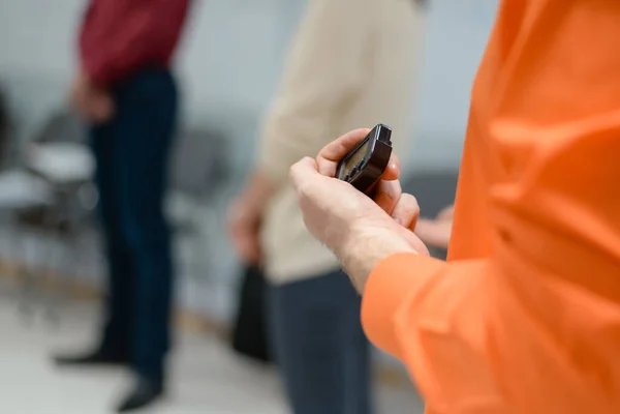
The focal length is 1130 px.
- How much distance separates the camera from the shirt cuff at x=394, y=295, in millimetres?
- 1379 millimetres
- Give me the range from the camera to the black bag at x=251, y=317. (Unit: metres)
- 3.785 metres
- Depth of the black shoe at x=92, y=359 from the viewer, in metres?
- 3.608 metres
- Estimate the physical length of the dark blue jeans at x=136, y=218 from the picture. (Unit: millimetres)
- 843 millimetres
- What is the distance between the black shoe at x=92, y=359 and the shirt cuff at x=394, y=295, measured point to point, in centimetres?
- 239.7 centimetres
